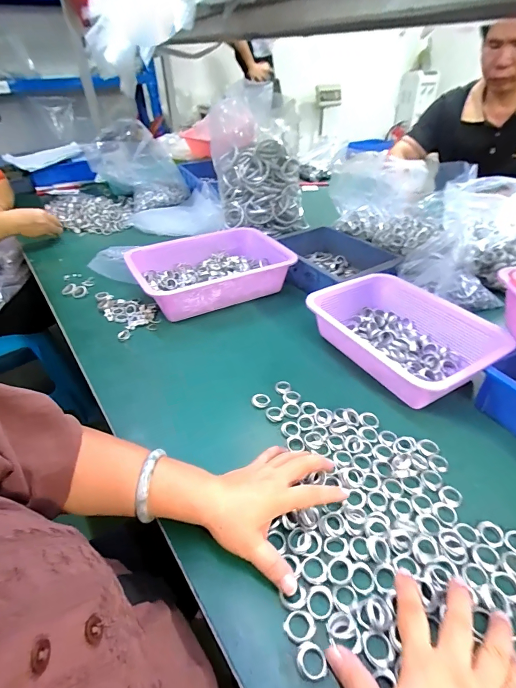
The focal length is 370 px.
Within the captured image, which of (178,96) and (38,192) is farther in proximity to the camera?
(178,96)

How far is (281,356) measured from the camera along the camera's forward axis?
0.600 meters

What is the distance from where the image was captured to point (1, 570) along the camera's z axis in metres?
0.192

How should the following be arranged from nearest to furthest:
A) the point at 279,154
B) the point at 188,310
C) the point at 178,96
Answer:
1. the point at 188,310
2. the point at 279,154
3. the point at 178,96

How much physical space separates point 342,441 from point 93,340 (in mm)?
447

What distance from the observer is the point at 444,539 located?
0.356 m

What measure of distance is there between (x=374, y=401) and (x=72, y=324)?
0.544 m

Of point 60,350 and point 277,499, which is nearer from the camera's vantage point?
point 277,499

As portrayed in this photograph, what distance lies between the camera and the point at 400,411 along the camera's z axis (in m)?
0.505

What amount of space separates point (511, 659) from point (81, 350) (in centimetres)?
63.2

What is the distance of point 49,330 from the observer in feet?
3.895

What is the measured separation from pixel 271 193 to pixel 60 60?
6.963 feet

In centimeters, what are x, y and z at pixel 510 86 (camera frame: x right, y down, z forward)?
(70.6, -71.8, 102.2)

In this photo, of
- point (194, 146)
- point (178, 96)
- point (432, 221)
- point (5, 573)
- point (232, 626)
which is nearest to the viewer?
point (5, 573)

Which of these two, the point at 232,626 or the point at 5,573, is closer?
the point at 5,573

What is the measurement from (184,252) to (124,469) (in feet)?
1.829

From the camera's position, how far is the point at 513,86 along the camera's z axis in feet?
3.328

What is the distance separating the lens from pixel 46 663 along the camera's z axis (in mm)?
172

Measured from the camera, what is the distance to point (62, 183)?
130.2cm

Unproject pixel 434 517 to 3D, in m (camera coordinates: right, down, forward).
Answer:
(0.181, 0.179, 0.377)

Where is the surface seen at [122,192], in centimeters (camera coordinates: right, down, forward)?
(-46.1, -51.8, 124.9)

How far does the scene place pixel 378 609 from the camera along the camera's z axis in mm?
312

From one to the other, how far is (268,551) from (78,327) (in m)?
0.520
